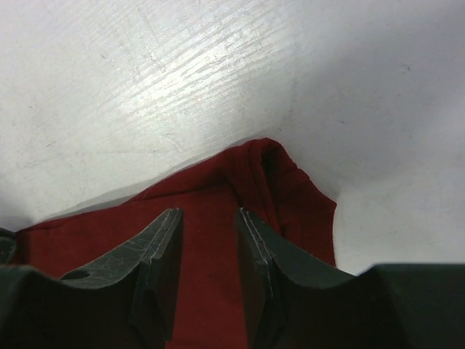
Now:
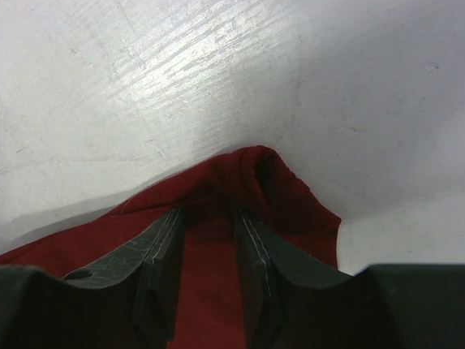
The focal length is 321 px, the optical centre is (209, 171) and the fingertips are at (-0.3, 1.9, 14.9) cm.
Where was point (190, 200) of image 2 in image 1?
[201, 186]
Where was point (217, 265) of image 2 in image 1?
[224, 247]
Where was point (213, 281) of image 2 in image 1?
[221, 262]
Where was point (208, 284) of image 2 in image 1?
[216, 265]
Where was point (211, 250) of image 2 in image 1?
[219, 232]
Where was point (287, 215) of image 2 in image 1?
[288, 198]
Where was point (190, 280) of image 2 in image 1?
[201, 262]
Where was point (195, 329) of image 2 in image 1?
[204, 309]
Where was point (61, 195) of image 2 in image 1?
[83, 185]
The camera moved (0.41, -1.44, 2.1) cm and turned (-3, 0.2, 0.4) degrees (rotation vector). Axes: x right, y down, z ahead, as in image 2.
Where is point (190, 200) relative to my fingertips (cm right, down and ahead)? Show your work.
Same point in image 1: (201, 186)
Lens distortion: small
Corrected for the turn = (201, 186) rotated by (3, -0.2, -0.4) degrees = (200, 169)
Parallax in y = 169 - 200 = -31 px
Pixels from centre = 169 - 171 = -2 px
Depth = (focal length * move down - pixels from centre * move ahead) / parallax = (321 * (-1.44) - (-2) * 2.1) / (-31) = (-462.24 - (-4.2)) / (-31) = -458.04 / (-31) = 14.8 cm
Right of the camera = (x - centre x) * depth / focal length = (190 - 209) * 14.8 / 321 = -0.9 cm
Down from the camera = (y - centre y) * depth / focal length = (200 - 171) * 14.8 / 321 = 1.3 cm
Offset = (right, down, depth) - fingertips = (-0.9, 1.3, 14.8) - (-0.3, 1.9, 14.9) = (-0.6, -0.6, -0.1) cm
Between the fingers? yes
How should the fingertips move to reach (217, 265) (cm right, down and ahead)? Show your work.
Same point in image 1: (224, 247)
Lens distortion: small
Corrected for the turn = (224, 247) rotated by (3, -0.2, -0.4) degrees = (223, 229)
Parallax in y = 229 - 265 = -36 px
Pixels from centre = 229 - 171 = 58 px
Depth = (focal length * move down - pixels from centre * move ahead) / parallax = (321 * (-1.44) - 58 * 2.1) / (-36) = (-462.24 - 121.8) / (-36) = -584.04 / (-36) = 16.2 cm
Right of the camera = (x - centre x) * depth / focal length = (217 - 209) * 16.2 / 321 = 0.4 cm
Down from the camera = (y - centre y) * depth / focal length = (265 - 171) * 16.2 / 321 = 4.7 cm
Offset = (right, down, depth) - fingertips = (0.4, 4.7, 16.2) - (-0.3, 1.9, 14.9) = (0.7, 2.8, 1.3) cm
Between the fingers? no
